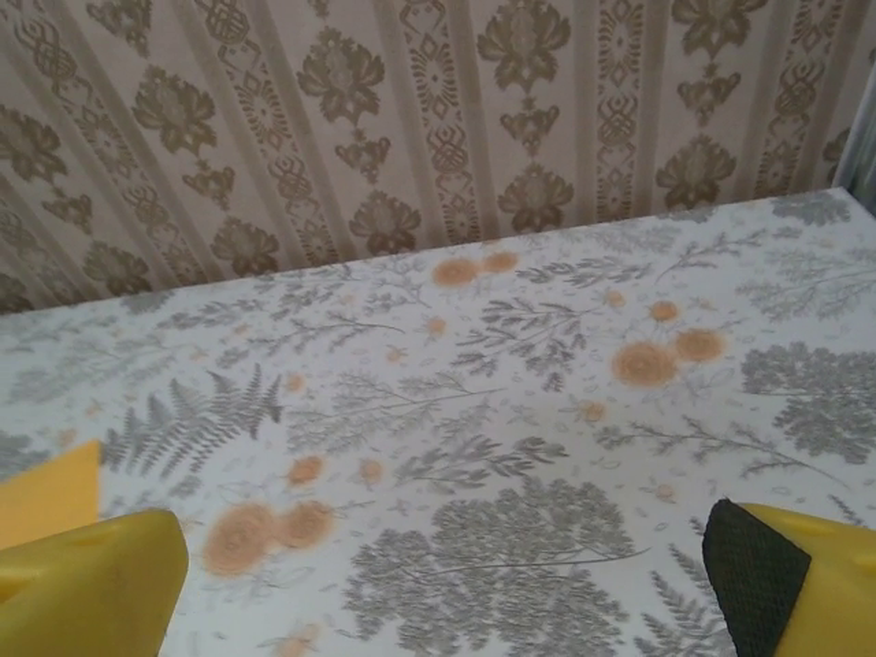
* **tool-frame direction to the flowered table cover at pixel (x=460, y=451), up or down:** down
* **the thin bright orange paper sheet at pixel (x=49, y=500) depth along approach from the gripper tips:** 21.8 cm
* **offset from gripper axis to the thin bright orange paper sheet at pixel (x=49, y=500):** 27.5 cm to the left, then 19.5 cm down
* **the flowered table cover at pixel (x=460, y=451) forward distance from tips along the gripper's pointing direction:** 20.5 cm
